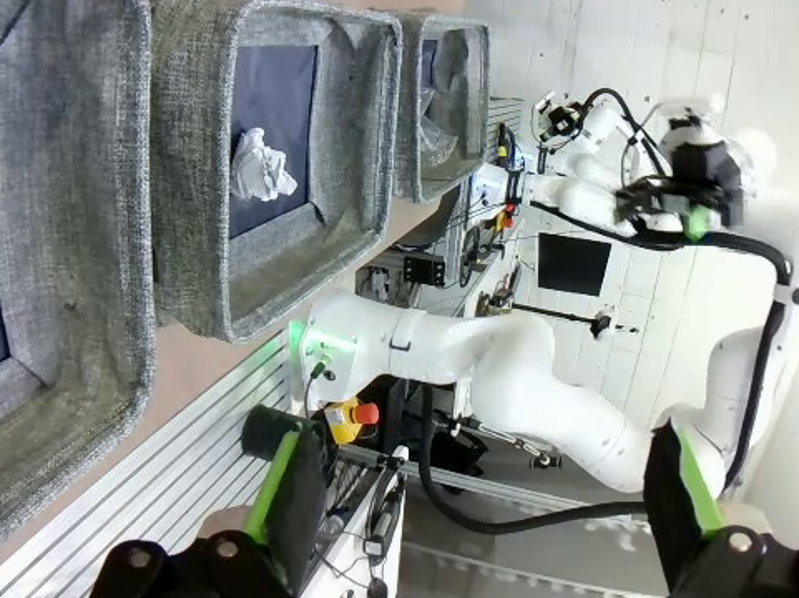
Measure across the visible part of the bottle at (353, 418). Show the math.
Physical span ≈ 9.1 cm
Endpoints: (331, 427), (378, 409)
Span in pixels = √((378 − 331)² + (427 − 409)²) = 50 px
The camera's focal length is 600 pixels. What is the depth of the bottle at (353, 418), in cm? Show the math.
Distance = focal length × physical span ÷ span in pixels = 600 × 9.1 ÷ 50 = 109.2 cm
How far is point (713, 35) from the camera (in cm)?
295.0
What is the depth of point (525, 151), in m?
2.35
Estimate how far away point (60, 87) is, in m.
0.24
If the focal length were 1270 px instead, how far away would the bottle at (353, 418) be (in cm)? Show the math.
Distance = focal length × physical span ÷ span in pixels = 1270 × 9.1 ÷ 50 = 231.1 cm
